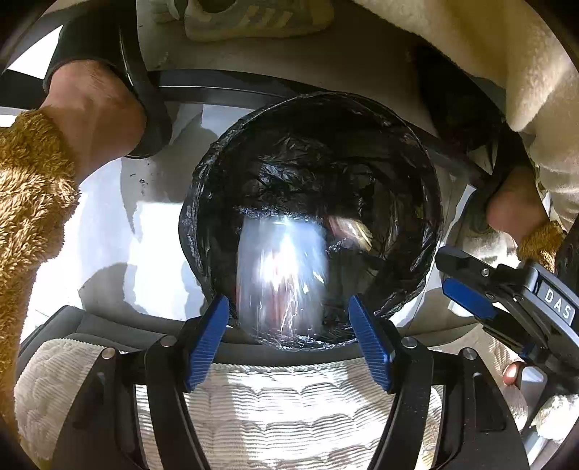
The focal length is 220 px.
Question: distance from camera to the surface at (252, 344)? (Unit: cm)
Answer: Roughly 33.4 cm.

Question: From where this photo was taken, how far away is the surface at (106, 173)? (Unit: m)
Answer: Looks like 0.256 m.

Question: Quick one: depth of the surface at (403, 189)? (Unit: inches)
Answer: The camera is 8.9 in from the surface at (403, 189).

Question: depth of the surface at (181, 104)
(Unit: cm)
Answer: That's 24.8 cm.

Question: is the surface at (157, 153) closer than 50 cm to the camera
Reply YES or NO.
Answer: YES

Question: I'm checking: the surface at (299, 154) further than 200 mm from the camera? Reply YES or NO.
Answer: YES

